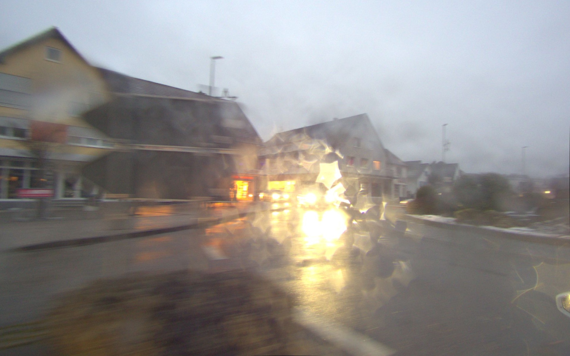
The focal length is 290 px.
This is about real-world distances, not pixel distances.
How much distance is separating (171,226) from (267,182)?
143 ft

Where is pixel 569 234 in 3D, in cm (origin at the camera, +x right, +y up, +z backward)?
(776, -144, -804)

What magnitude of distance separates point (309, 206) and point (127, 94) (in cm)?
1956

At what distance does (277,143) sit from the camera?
5079cm

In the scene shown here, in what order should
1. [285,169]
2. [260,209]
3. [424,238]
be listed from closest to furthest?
[424,238], [260,209], [285,169]

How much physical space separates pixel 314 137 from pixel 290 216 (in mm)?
32747

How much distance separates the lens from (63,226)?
834 centimetres

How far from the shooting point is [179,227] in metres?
9.43

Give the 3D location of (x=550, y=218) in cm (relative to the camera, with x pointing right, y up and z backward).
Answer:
(924, -130, -1025)

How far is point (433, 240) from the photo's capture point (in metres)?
7.91

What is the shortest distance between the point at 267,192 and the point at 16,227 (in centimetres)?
2764

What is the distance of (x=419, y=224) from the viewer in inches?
401

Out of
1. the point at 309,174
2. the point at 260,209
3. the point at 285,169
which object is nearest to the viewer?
the point at 260,209

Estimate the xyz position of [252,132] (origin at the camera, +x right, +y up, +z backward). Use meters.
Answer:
(-3.85, 5.16, -32.78)

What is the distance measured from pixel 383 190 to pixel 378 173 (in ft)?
23.1

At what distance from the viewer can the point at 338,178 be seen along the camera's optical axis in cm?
4005

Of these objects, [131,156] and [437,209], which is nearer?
[131,156]

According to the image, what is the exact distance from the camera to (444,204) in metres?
13.6

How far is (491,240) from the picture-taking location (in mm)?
7721

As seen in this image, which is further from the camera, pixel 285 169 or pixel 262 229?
pixel 285 169

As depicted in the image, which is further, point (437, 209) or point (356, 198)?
point (356, 198)

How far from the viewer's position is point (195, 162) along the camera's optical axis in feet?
8.89

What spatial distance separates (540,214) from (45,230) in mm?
15771
